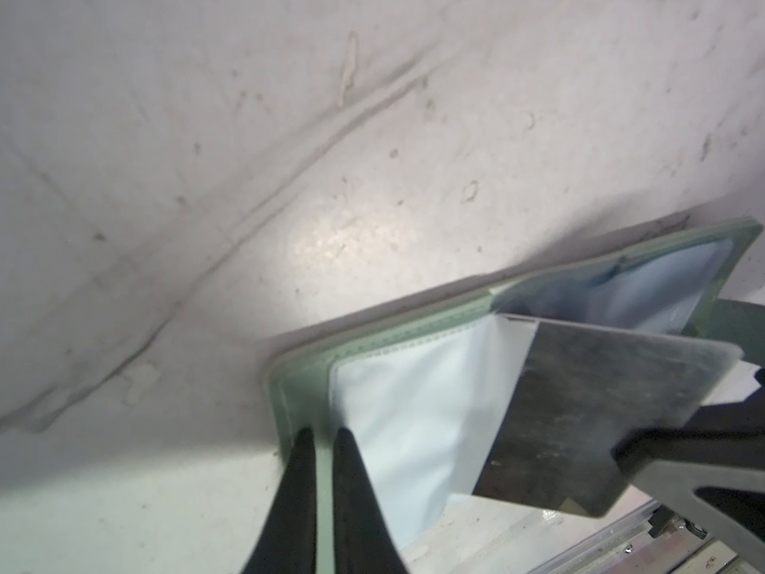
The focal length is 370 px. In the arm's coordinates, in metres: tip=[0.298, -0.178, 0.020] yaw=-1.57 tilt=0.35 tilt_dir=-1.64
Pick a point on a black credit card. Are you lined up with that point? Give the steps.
Black credit card: pixel (608, 399)
Spot straight below the gripper: (327, 434)
Gap right in the image: about 0.078 m
Gap up in the image: about 0.002 m
Image right, in the arm's axes = (cos(yaw), sin(yaw)) = (cos(-1.57), sin(-1.57)) = (0.001, -1.000)
Image up, in the arm's axes = (-sin(yaw), cos(yaw)) = (1.000, 0.001)
Move = gap right * image right + gap up * image up = 0.078 * (0.001, -1.000) + 0.002 * (1.000, 0.001) = (0.002, -0.078) m
Goal = tip + move = (0.298, -0.178) + (0.002, -0.078) = (0.300, -0.256) m
Distance to move = sqrt(0.002^2 + (-0.078)^2) = 0.078 m
Lined up (within 0.02 m)? 0.078 >= 0.02, so no
